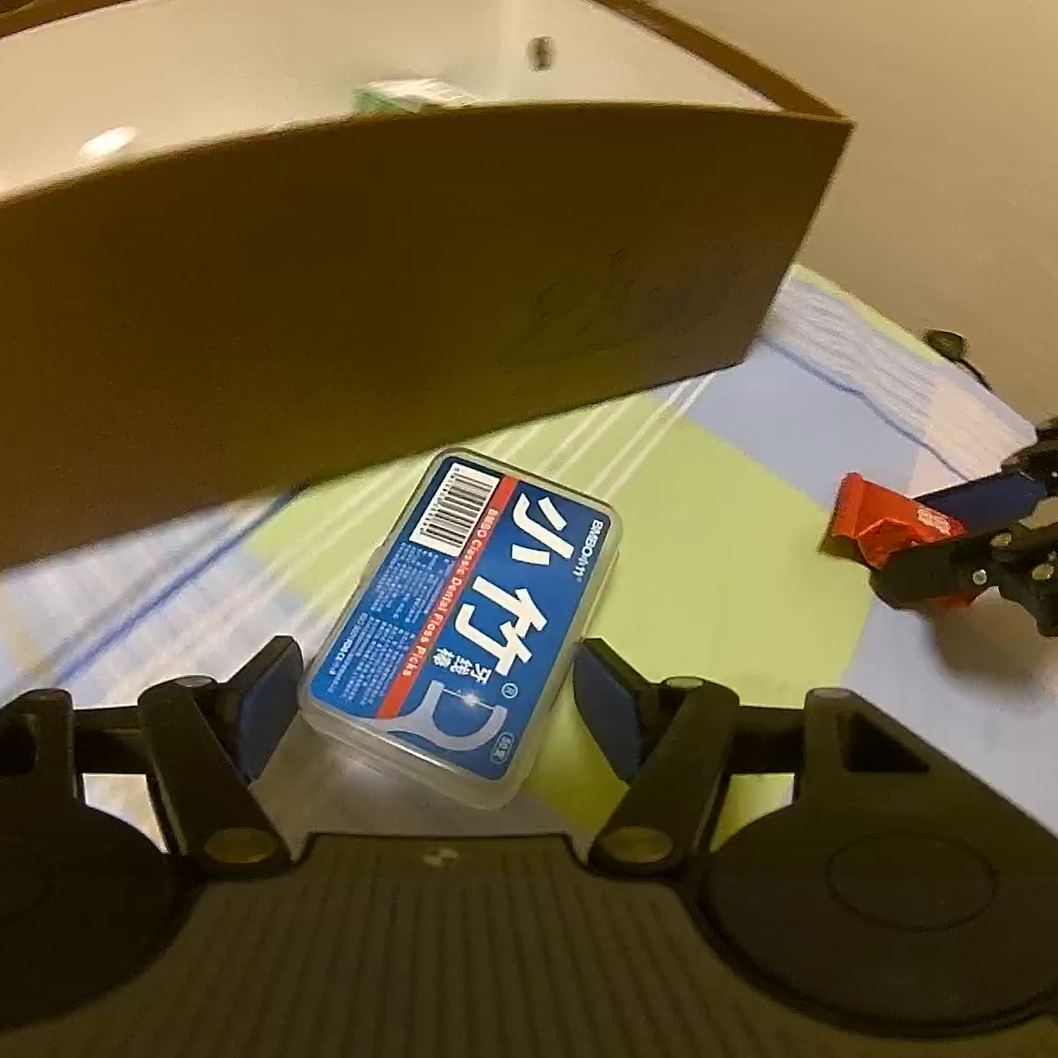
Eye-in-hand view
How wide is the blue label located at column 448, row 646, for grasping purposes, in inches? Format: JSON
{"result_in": 1.8}
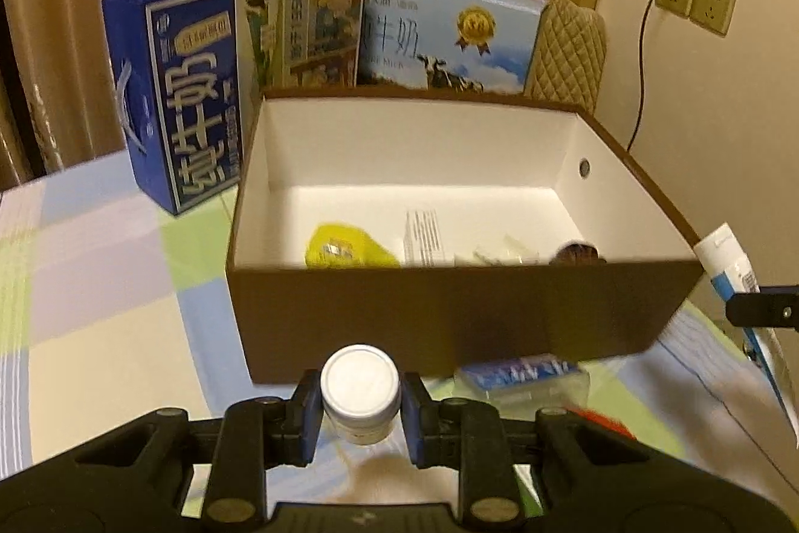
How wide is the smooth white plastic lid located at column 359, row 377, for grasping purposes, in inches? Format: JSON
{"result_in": 0.9}
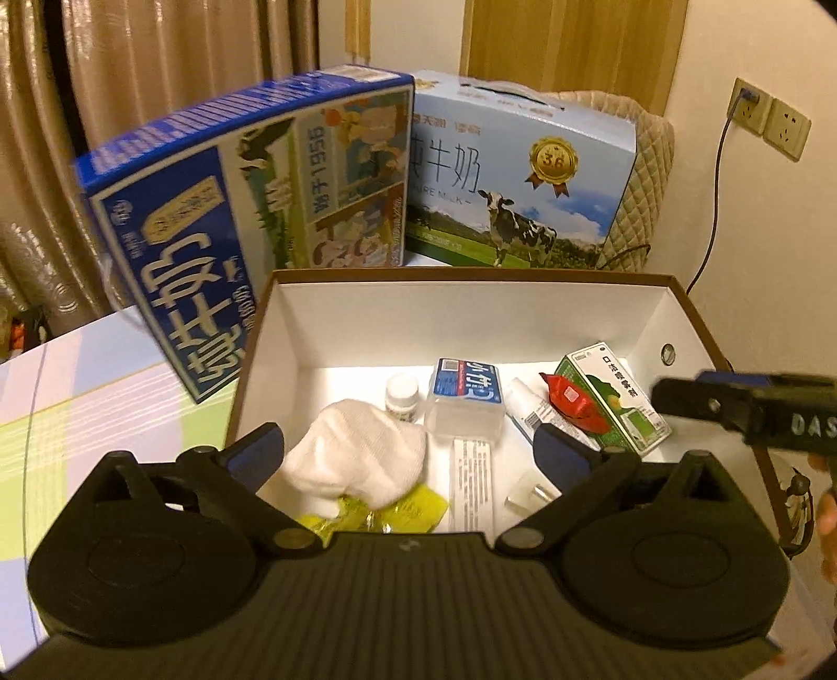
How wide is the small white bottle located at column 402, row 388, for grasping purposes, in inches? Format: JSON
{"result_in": 1.0}
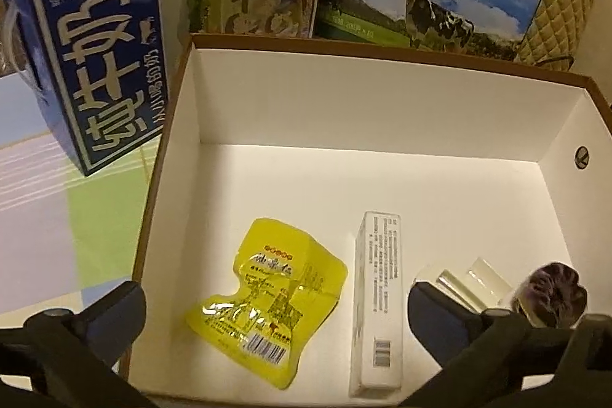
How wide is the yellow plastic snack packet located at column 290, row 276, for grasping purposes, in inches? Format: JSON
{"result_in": 2.7}
